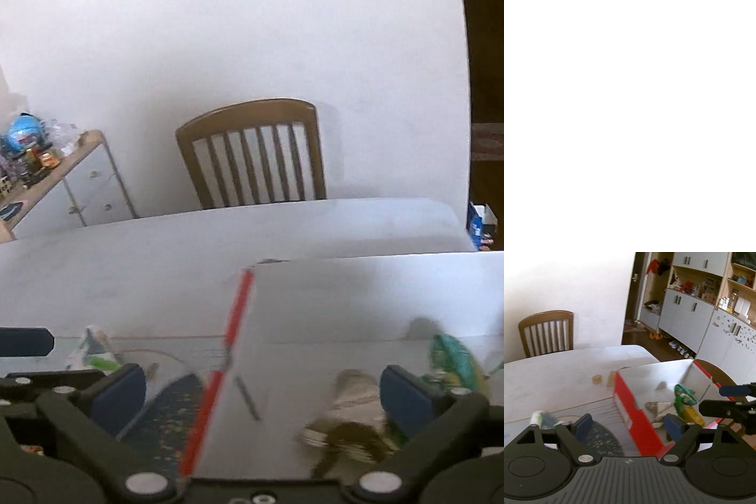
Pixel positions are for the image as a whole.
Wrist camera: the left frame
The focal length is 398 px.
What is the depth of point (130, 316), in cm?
52.8
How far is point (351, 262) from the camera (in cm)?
34.9
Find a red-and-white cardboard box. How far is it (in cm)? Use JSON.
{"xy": [380, 297], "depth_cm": 36.8}
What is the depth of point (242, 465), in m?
0.315
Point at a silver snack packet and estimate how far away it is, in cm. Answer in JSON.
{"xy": [354, 393], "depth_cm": 31.9}
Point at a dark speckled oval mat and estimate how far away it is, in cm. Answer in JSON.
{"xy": [167, 415], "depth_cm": 39.1}
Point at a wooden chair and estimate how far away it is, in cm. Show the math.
Pixel: (253, 154)
Endpoints: (182, 159), (321, 147)
Apparent size = √((321 - 182)² + (159 - 147)²) = 140 px
True size ≈ 44.6 cm
Depth = focal length · true size / apparent size = 398 · 44.6 / 140 = 126.8 cm
